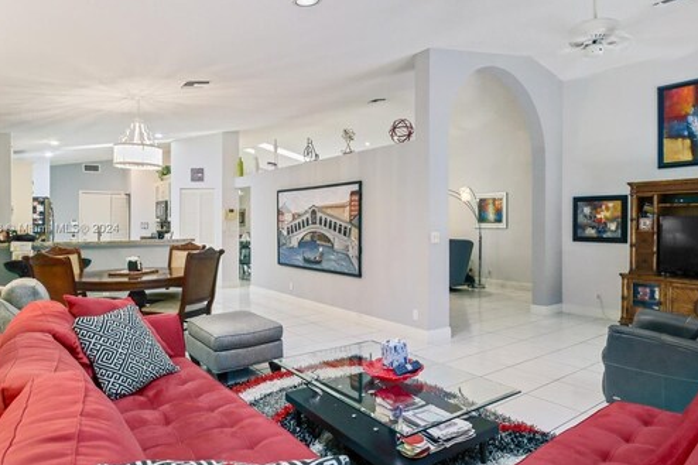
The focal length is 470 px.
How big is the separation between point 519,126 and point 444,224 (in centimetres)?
376

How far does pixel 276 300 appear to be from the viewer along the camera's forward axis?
772 centimetres

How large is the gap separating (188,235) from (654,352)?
28.8 feet

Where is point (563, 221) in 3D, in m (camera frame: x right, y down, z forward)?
(2.91, -0.15, 6.13)

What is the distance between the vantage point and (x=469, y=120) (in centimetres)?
821

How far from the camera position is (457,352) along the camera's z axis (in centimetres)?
443

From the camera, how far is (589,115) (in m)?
5.79

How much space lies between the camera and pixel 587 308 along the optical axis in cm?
587

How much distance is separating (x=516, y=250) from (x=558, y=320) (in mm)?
2507

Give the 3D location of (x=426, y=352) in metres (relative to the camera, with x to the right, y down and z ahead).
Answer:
(0.75, 1.16, 4.48)

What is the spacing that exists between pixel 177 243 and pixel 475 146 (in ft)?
17.8

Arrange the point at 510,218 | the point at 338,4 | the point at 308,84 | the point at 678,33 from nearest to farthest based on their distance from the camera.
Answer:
the point at 338,4, the point at 678,33, the point at 308,84, the point at 510,218

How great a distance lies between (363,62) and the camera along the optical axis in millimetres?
5085

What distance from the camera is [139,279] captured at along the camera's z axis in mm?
4733

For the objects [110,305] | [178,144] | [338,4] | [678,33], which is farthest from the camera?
[178,144]

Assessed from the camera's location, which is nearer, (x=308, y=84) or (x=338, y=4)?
(x=338, y=4)

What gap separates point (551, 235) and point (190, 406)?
17.1 feet

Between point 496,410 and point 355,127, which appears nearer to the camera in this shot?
point 496,410

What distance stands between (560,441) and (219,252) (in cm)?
378

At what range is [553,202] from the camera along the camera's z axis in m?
6.06

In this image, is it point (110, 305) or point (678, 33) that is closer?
point (110, 305)

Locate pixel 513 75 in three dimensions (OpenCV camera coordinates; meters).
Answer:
(1.98, -1.89, 5.48)

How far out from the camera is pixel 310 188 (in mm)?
6963
